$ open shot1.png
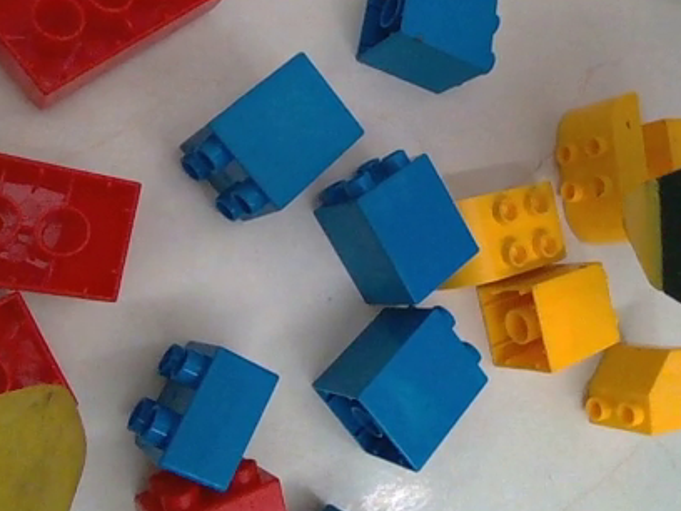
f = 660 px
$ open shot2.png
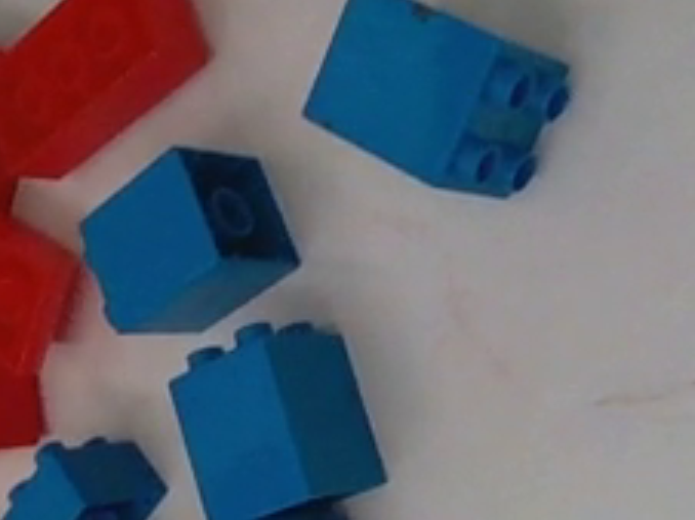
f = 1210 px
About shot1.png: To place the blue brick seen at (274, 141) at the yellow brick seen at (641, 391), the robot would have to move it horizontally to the right in the image.
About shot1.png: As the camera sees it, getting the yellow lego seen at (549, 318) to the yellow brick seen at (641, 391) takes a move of 1.7 inches right, 1.4 inches down and 1.0 inches forward.
